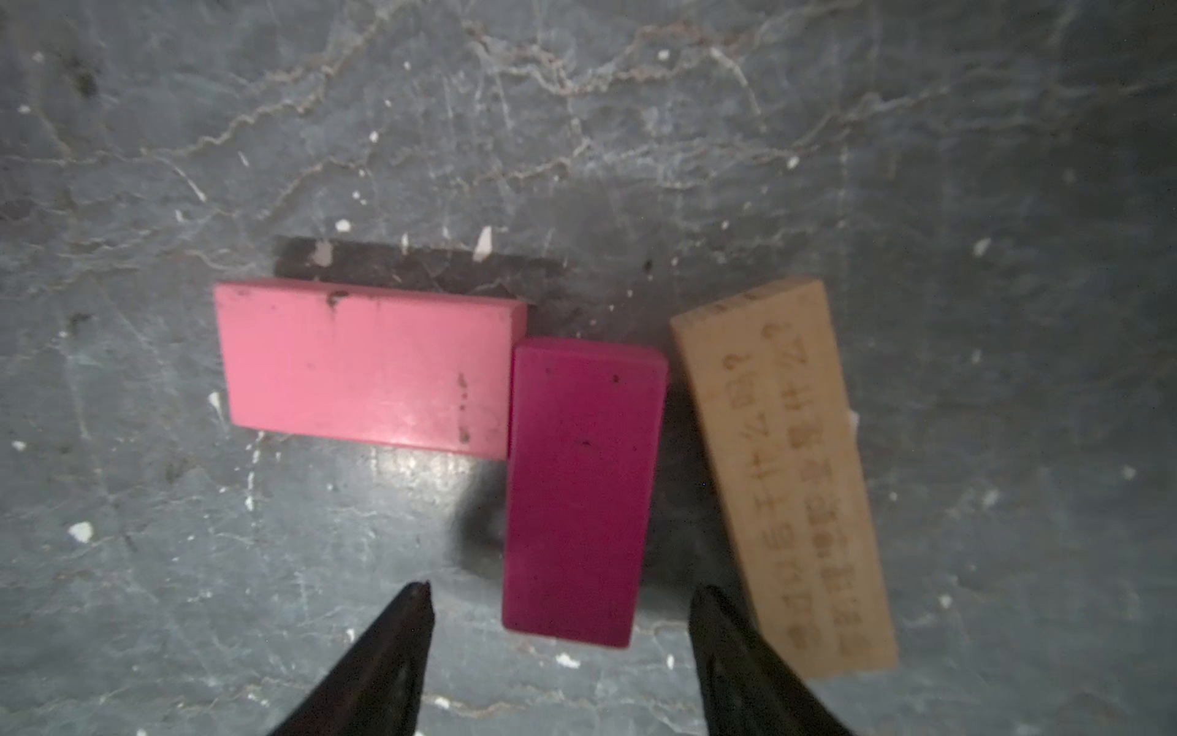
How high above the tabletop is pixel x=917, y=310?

About 0.0 centimetres.

